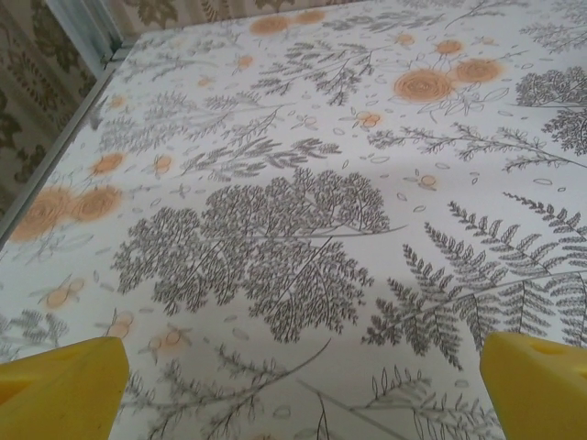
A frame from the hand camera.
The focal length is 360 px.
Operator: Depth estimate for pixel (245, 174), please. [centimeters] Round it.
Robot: ~23 cm
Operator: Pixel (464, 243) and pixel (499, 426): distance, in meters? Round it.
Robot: ~0.08 m
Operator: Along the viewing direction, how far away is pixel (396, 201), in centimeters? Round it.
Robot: ~20 cm
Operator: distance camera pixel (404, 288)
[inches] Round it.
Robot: ~7 in
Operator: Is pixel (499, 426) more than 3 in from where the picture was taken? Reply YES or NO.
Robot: YES
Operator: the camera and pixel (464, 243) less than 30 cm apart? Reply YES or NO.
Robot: YES
